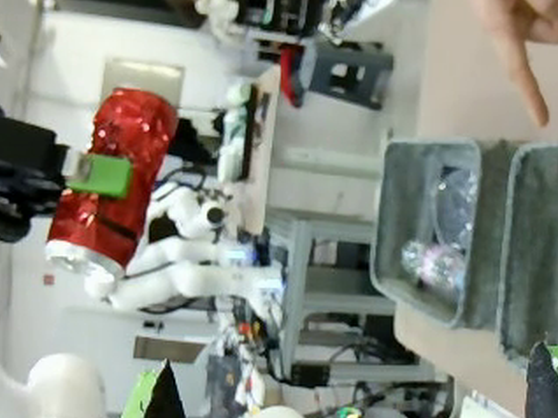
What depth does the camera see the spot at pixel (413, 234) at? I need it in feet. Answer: about 3.2 feet
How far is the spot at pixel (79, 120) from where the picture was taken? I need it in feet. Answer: about 18.5 feet
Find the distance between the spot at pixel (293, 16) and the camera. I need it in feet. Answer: about 15.3 feet
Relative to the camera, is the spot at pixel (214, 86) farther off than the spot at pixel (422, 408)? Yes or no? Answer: yes
